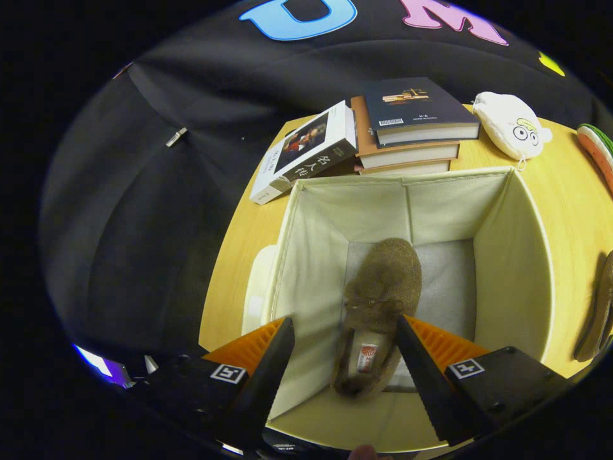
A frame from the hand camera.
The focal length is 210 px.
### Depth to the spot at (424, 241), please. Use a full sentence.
From where the picture was taken, the spot at (424, 241) is about 24.6 centimetres away.

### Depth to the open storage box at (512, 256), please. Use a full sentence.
From where the picture was taken, the open storage box at (512, 256) is about 10.7 centimetres away.

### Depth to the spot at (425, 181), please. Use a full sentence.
From where the picture was taken, the spot at (425, 181) is about 14.0 centimetres away.

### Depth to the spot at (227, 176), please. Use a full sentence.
From where the picture was taken, the spot at (227, 176) is about 82.3 centimetres away.

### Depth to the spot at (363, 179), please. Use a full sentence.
From where the picture was taken, the spot at (363, 179) is about 16.0 centimetres away.

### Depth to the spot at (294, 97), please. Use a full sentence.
From where the picture was taken, the spot at (294, 97) is about 55.8 centimetres away.

